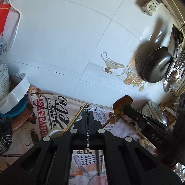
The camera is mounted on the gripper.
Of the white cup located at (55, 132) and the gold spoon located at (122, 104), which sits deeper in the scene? The white cup is the farther one.
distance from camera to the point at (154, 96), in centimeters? About 59.5cm.
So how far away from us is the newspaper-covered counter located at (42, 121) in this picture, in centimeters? Depth: 32.0cm.
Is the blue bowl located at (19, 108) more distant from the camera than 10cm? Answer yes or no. Yes.
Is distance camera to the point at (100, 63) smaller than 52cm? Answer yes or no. Yes.
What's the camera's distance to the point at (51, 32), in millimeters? 228mm from the camera.
